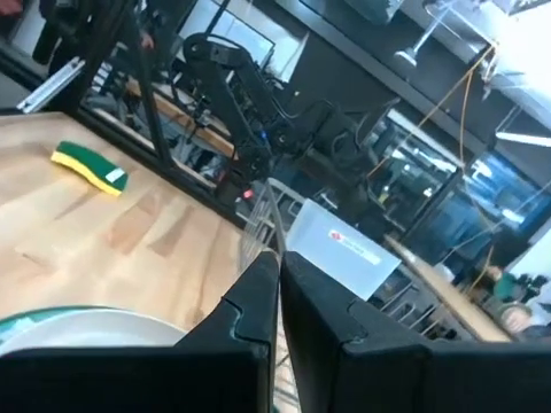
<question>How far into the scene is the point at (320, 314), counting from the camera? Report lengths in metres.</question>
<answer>approximately 0.069 m</answer>
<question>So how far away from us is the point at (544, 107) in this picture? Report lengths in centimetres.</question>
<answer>approximately 394.5 cm</answer>
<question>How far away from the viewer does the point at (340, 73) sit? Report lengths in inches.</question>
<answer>approximately 157.2 in</answer>
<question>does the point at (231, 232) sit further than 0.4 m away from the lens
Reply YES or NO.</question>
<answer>YES</answer>
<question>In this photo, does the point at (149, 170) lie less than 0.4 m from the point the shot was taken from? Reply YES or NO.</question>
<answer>NO</answer>
